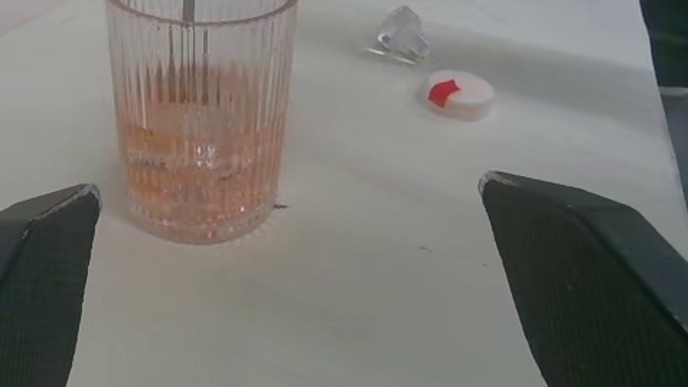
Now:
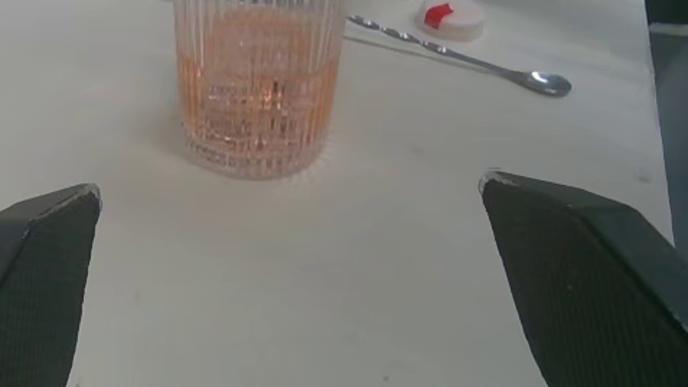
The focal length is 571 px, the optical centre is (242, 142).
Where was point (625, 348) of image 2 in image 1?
on the gripper
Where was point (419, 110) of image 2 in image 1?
[424, 199]
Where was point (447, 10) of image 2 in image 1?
[453, 87]
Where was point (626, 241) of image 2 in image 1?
on the gripper
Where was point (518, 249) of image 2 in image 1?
on the gripper
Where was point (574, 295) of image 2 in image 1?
on the gripper
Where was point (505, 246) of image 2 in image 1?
on the gripper
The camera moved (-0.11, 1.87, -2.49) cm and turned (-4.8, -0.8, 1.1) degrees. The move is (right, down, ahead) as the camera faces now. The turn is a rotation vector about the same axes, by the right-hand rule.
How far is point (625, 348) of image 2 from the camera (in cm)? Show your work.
Same point in image 1: it moves with the camera, so can't triangulate
Depth ≈ 6.5 cm
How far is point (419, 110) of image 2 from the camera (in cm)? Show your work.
Same point in image 1: (424, 199)
Lens distortion: small
With the camera's turn undone = (424, 199) rotated by (4.8, 0.8, -1.1) degrees = (433, 148)
Disparity in y = 148 - 110 = 38 px
Pixels from centre = 148 - 142 = 6 px
Depth = (focal length * move down - pixels from centre * move ahead) / disparity = (571 * 1.87 - 6 * (-2.49)) / 38 = (1067.77 - (-14.94)) / 38 = 1082.71 / 38 = 28.5 cm
